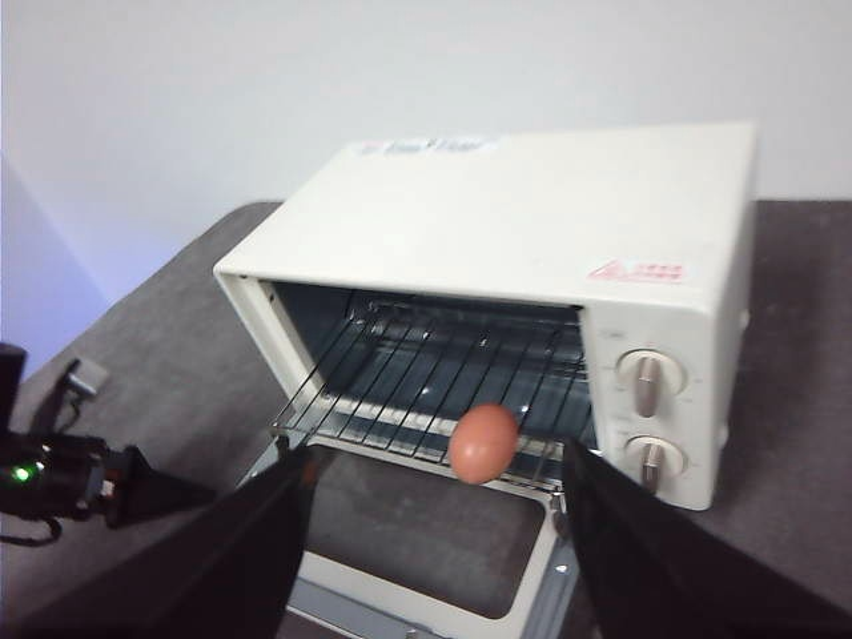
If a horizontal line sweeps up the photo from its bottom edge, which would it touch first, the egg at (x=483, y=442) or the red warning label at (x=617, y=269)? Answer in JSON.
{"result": "the egg"}

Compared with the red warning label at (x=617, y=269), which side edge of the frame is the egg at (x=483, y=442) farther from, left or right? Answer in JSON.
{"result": "right"}

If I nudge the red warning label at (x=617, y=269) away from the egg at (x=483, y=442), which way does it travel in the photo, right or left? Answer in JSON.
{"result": "right"}

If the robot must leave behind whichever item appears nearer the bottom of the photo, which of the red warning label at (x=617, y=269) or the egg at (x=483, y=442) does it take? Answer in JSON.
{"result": "the red warning label"}

